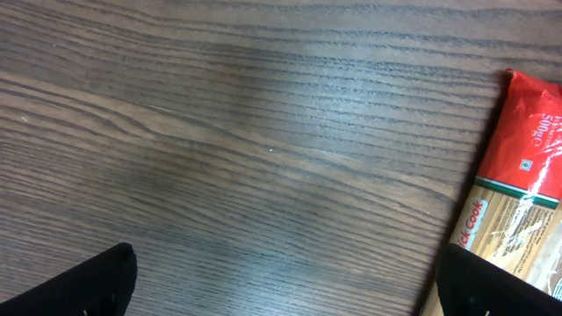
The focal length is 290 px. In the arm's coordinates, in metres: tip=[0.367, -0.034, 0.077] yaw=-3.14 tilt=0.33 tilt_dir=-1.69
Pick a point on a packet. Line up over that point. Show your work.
Packet: pixel (507, 229)
Where the gripper would land: (275, 194)
Gap right in the image ≈ 0.136 m
Gap up in the image ≈ -0.015 m
Image right, in the arm's axes = (cos(yaw), sin(yaw)) = (cos(-3.14), sin(-3.14)) = (-1.000, -0.002)
Image up, in the arm's axes = (-sin(yaw), cos(yaw)) = (0.002, -1.000)
Move = gap right · image right + gap up · image up = 0.136 · (-1.000, -0.002) + (-0.015) · (0.002, -1.000) = (-0.136, 0.015) m
Goal = tip + move = (0.367, -0.034) + (-0.136, 0.015) = (0.231, -0.019) m
Distance to move = √((-0.136)² + 0.015²) = 0.137 m
Lined up already (within 0.02 m)? 0.137 ≥ 0.02, so no
